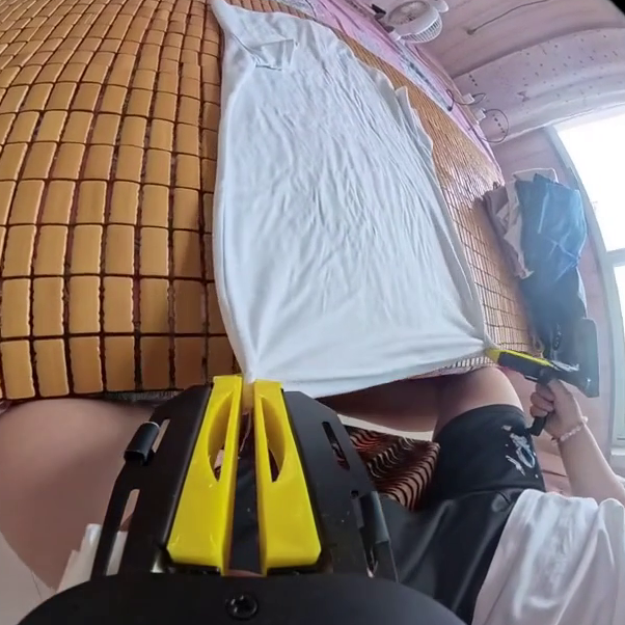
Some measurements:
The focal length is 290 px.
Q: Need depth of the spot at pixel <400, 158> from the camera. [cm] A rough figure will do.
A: 52 centimetres
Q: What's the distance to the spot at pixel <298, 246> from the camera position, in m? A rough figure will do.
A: 0.29 metres
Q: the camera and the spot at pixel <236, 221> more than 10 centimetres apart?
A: yep
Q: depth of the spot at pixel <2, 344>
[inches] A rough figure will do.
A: 5 inches
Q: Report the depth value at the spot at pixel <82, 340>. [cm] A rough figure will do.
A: 16 centimetres
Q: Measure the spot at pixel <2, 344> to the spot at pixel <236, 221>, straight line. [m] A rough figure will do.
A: 0.21 metres
